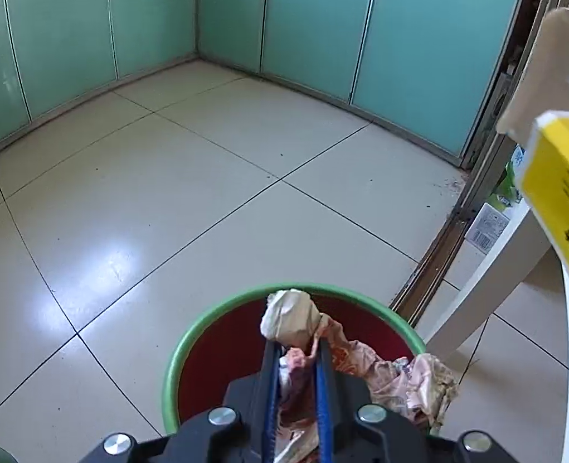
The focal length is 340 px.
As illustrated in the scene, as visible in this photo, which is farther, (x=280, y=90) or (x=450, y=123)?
(x=280, y=90)

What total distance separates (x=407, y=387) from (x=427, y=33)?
1.019 m

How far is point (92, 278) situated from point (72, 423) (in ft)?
0.982

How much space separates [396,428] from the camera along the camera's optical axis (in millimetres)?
66

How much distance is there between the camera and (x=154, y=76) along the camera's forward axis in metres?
1.338

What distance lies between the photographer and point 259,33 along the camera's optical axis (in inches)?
46.90

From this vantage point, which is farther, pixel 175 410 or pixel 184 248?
pixel 184 248

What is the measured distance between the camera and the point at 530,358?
1.806 feet

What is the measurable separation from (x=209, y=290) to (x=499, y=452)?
61.2cm

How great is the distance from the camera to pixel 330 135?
3.429 ft

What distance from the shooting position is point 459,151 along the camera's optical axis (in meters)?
0.961

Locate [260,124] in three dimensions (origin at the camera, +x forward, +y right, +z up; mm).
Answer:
(1063, -78, 343)

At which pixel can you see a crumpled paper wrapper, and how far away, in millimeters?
[390,376], 110 millimeters

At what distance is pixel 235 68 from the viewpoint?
138.6 cm

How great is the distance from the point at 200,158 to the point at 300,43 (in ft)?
1.934

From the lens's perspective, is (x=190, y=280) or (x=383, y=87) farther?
(x=383, y=87)

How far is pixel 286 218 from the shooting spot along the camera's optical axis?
77.6 centimetres

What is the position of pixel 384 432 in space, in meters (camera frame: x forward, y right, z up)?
(0.064, 0.022, -0.044)
